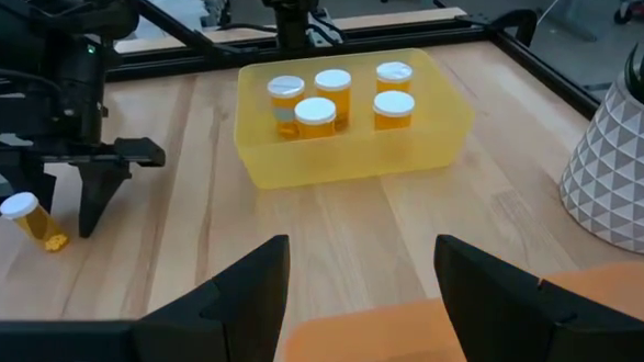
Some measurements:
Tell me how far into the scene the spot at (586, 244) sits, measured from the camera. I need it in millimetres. about 326 mm
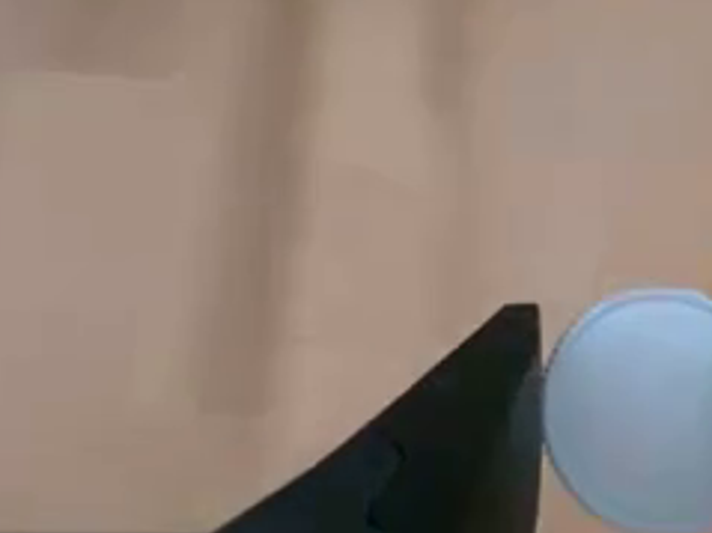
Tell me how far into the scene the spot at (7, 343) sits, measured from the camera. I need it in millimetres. about 302 mm
